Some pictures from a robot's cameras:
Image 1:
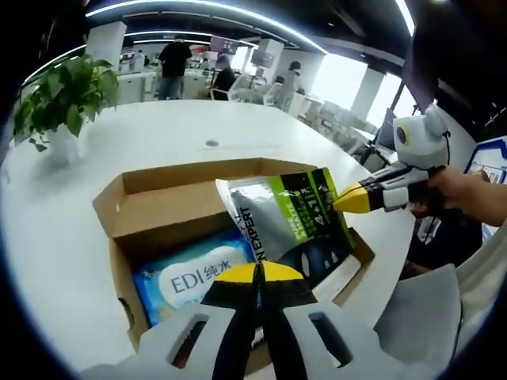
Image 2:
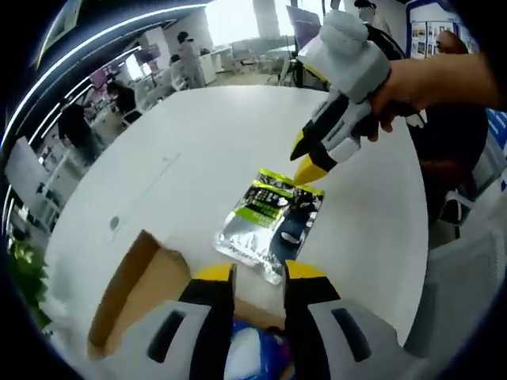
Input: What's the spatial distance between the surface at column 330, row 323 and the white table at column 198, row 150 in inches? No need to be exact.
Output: Approx. 16 inches.
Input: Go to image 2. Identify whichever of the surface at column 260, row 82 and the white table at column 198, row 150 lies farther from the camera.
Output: The surface at column 260, row 82.
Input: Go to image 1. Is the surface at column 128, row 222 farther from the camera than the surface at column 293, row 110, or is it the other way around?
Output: The surface at column 293, row 110.
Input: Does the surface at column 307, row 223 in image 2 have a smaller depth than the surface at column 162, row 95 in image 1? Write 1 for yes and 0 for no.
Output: 1
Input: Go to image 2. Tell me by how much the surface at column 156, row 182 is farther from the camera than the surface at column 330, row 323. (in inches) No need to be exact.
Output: Approx. 11 inches.
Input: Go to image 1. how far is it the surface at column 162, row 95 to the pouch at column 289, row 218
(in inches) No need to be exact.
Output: Approx. 113 inches.
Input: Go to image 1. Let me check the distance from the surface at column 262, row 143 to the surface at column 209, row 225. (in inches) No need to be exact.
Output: Approx. 17 inches.
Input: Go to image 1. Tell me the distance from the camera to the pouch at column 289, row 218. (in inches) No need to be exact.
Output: Approx. 6 inches.
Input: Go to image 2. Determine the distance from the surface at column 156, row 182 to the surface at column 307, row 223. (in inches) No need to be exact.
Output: Approx. 13 inches.
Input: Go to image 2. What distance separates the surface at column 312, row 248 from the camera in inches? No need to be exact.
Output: Approx. 8 inches.
